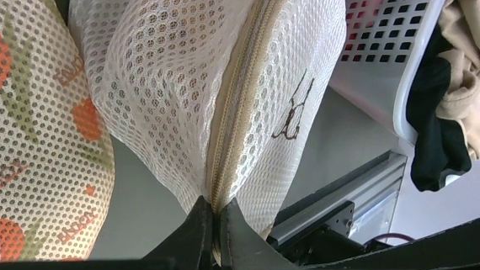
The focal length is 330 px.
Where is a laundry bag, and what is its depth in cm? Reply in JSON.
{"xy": [211, 55], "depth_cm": 12.0}
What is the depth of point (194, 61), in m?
0.123
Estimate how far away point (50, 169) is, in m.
0.149
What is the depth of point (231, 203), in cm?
12.7
